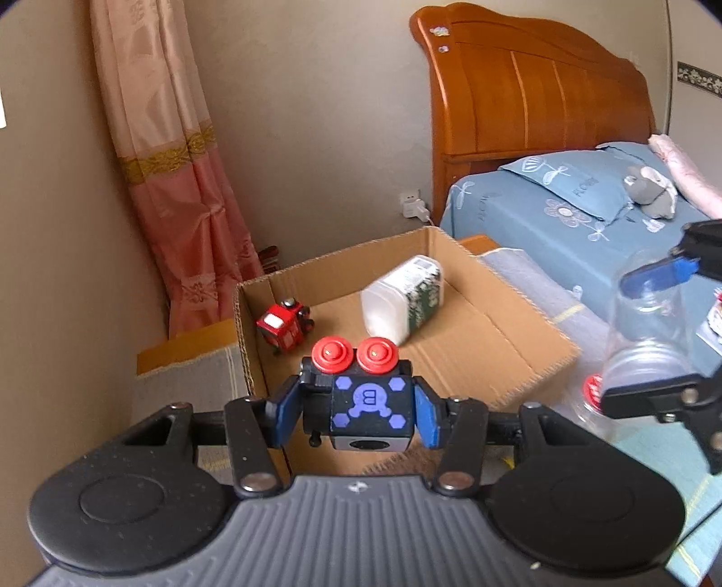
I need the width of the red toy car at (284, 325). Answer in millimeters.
49 mm.
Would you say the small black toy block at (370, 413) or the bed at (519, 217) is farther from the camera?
The bed.
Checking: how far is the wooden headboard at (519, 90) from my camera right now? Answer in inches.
36.4 in.
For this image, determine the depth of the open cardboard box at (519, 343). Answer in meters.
0.303 m.
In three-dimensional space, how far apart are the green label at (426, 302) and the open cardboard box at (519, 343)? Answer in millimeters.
104 mm.
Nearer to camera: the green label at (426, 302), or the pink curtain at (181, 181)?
The green label.
